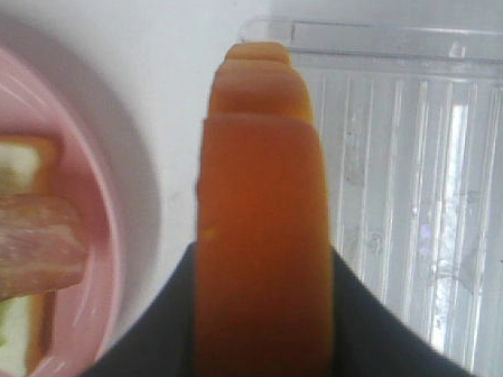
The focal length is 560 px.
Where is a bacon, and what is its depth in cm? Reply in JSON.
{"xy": [34, 254], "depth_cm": 23.8}
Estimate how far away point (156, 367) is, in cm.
7.3
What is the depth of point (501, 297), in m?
0.273
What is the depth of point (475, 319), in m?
0.275
